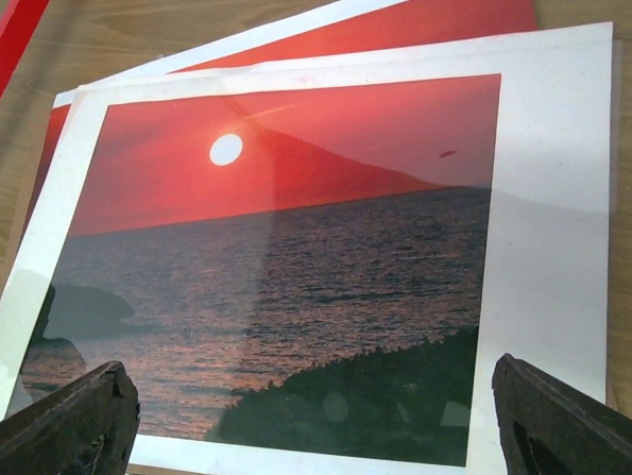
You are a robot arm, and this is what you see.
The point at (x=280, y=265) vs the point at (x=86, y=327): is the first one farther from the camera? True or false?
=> false
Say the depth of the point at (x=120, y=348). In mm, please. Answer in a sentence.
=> The depth is 270 millimeters.
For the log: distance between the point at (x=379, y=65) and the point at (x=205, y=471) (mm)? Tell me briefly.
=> Straight line: 258 millimeters.
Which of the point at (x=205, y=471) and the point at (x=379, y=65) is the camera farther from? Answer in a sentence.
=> I'd go with the point at (x=379, y=65).
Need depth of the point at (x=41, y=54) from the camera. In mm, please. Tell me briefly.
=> 426 millimeters.
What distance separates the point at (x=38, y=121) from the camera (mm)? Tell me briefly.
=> Estimated at 391 millimeters.
